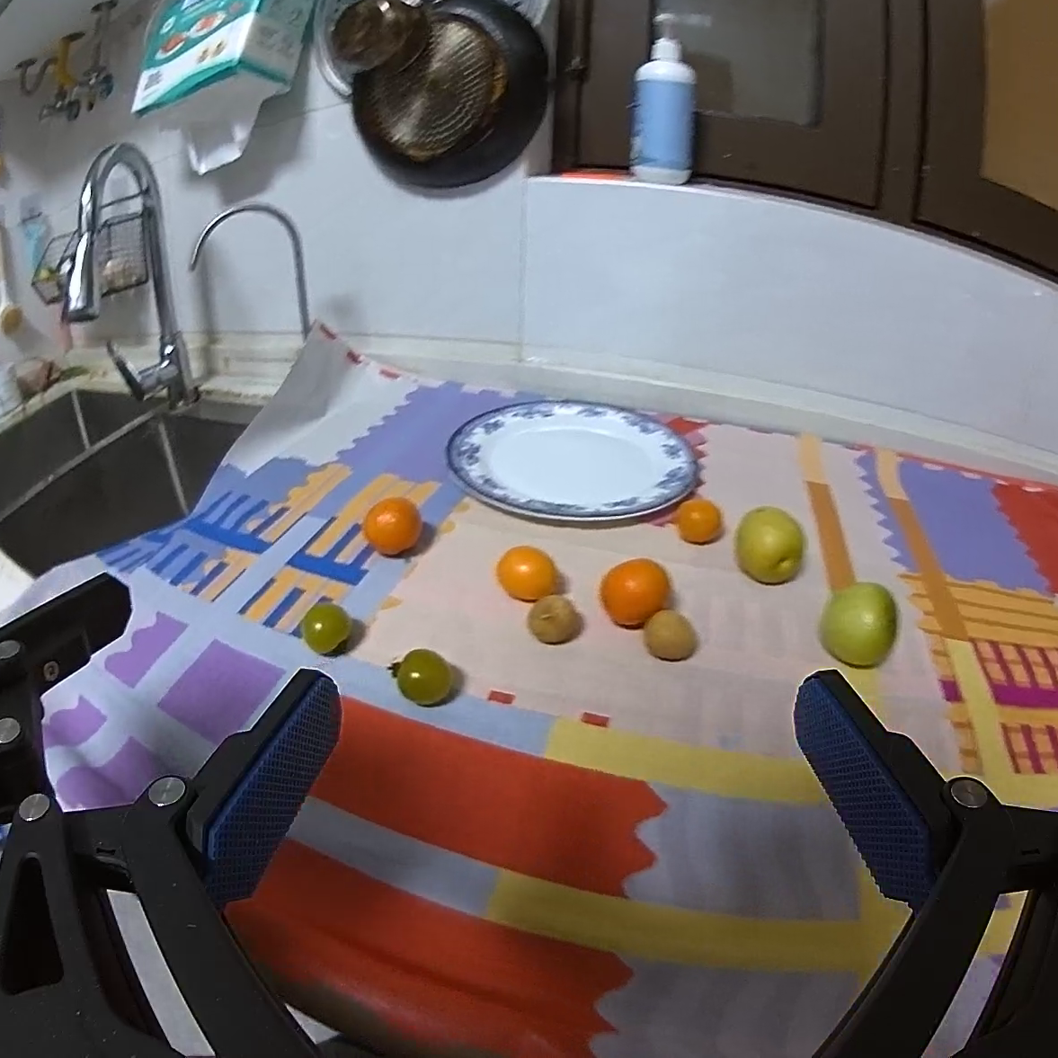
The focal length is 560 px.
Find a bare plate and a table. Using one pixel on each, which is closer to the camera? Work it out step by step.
Bare plate: pixel (468, 439), depth ≈ 49.1 cm
Table: pixel (468, 789), depth ≈ 22.3 cm
Compare the depths: 22.3 < 49.1
Closer: table
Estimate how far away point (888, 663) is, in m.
0.291
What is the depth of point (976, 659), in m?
0.290
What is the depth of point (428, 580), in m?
0.345
